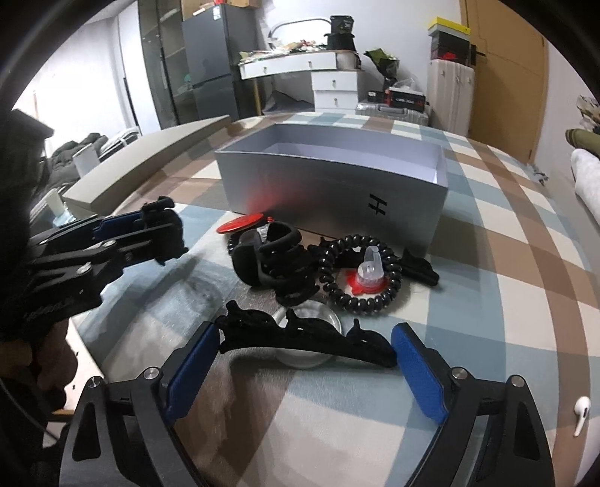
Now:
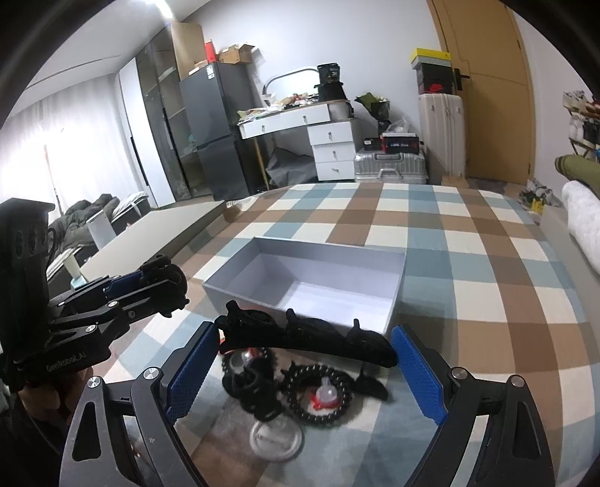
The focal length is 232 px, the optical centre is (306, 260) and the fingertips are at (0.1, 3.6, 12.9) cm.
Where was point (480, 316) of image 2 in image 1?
[504, 231]
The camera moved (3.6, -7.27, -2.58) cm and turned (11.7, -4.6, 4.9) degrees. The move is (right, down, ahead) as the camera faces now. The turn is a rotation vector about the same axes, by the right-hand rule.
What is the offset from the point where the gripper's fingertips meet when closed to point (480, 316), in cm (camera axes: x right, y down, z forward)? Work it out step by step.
In image 1: (504, 231)
Lens distortion: too large to triangulate
Depth ≈ 18.8 cm
Right of the camera ≈ 18.4 cm
Down from the camera ≈ 5.9 cm
From the fingertips = (right, down, depth) − fingertips = (18.4, 5.9, 18.8) − (0.1, 3.6, 12.9) = (18.3, 2.3, 5.9) cm
Would the fingertips close on that exact spot? no
